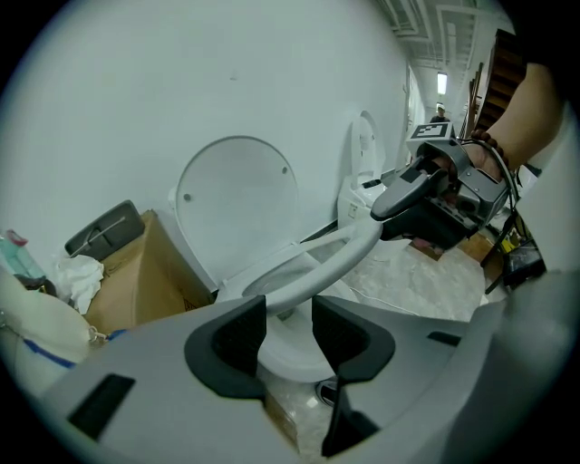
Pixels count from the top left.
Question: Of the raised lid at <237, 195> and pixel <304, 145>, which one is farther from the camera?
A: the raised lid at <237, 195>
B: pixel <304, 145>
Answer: B

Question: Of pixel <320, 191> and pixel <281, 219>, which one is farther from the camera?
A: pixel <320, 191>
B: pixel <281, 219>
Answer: A

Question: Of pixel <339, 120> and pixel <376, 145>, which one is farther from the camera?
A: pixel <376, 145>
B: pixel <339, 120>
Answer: A

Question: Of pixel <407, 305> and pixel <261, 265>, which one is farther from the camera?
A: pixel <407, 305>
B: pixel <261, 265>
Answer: A

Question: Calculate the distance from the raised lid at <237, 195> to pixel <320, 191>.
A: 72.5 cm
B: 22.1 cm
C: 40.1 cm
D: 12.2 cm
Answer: A

